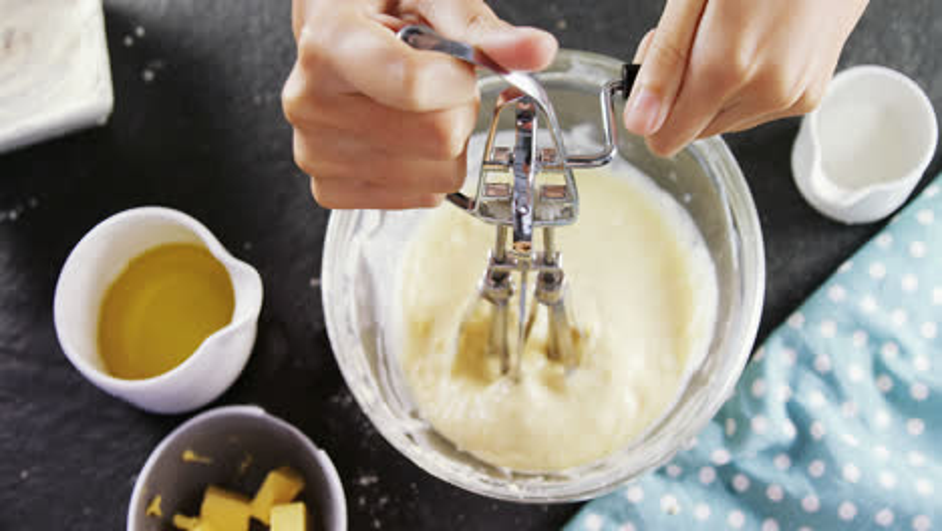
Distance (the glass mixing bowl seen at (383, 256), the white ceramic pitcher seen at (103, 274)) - 14 cm
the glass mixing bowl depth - 69 cm
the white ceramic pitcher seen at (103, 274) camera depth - 66 cm
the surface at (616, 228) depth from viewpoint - 68 cm
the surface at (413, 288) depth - 68 cm
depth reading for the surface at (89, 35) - 69 cm
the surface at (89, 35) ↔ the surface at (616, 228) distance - 29 cm
